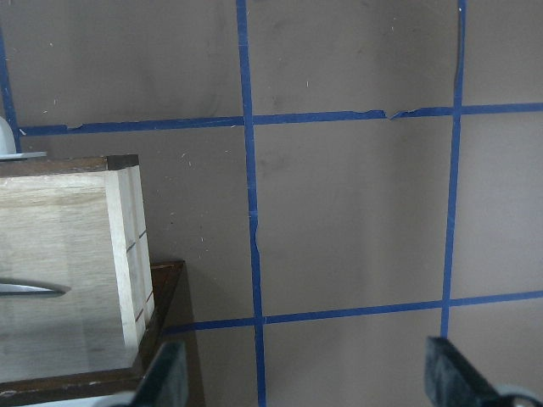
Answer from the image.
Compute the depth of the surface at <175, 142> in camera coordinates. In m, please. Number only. 0.425
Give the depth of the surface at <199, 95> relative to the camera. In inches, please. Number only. 16.4
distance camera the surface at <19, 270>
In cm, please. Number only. 31.5
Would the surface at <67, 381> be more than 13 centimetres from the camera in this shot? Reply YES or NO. YES
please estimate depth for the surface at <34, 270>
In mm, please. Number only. 316
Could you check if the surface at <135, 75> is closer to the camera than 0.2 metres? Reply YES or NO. NO
